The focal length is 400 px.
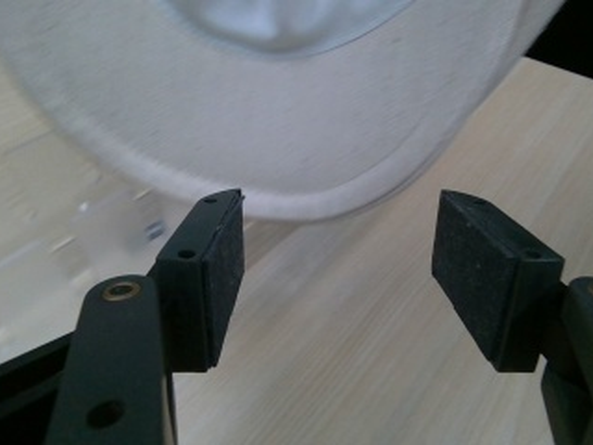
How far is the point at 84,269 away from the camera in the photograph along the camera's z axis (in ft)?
0.619

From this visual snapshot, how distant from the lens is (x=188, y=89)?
0.192 metres

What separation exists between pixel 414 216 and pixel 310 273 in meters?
0.079

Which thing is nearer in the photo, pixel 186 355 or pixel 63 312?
pixel 186 355

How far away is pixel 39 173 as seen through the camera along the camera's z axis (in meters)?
0.220

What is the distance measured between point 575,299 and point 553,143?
0.937 feet

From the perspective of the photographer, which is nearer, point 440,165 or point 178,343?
point 178,343

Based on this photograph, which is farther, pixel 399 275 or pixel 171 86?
pixel 399 275

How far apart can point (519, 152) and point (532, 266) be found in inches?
10.24

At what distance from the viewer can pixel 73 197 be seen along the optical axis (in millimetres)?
241

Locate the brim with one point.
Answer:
(291,139)

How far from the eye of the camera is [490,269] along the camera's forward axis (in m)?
0.080

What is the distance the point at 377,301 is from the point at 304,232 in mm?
63

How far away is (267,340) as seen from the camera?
206mm

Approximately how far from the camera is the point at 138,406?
0.161 feet

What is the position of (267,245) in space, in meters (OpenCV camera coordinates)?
(-0.017, 0.014, 0.245)

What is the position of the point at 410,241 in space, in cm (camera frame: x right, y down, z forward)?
(6.9, 1.2, 24.2)

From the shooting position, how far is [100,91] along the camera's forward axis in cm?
18.6
